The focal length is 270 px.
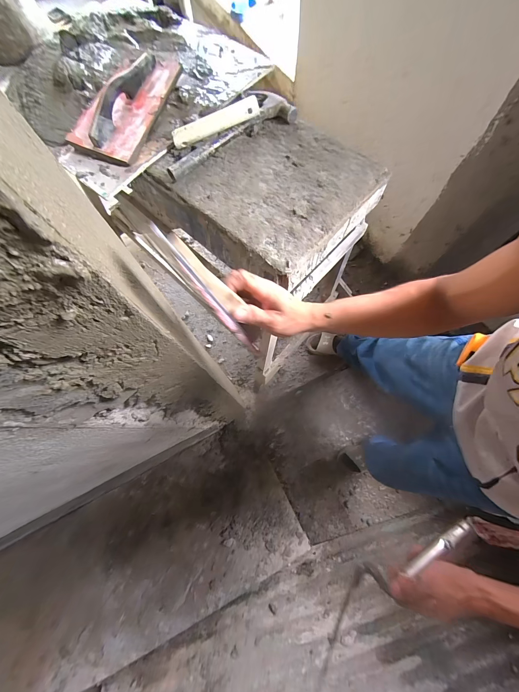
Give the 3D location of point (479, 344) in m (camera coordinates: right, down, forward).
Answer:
(0.412, -0.002, 0.497)

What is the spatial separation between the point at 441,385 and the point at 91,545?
1398mm

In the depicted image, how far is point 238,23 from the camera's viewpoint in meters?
1.62

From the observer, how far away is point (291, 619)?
3.296 ft

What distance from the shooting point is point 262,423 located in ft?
3.92

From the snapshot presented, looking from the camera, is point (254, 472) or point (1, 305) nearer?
point (1, 305)

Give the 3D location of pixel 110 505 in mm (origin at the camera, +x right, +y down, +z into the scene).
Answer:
(-631, 679, 1126)

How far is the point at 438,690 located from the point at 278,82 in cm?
266.1

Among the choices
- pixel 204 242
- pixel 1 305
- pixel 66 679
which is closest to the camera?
pixel 1 305

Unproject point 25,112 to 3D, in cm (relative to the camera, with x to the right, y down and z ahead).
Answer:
(-56.5, -56.3, 64.0)

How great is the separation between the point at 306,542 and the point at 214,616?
0.43 meters

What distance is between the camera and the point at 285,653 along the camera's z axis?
3.193ft

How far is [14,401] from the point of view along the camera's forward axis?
0.708ft

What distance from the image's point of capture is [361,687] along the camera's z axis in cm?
91.1

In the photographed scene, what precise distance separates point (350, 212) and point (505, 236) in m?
0.49

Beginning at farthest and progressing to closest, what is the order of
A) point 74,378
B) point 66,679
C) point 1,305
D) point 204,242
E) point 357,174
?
point 66,679, point 204,242, point 357,174, point 74,378, point 1,305

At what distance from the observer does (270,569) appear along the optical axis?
102.1 cm

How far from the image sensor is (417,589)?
33.3 centimetres

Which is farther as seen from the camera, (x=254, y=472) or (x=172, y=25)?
(x=254, y=472)

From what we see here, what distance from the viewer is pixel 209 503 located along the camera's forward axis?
1.13 meters

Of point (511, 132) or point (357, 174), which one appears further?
point (511, 132)

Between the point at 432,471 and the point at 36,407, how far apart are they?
71.3 cm

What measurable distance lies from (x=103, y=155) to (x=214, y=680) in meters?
1.63
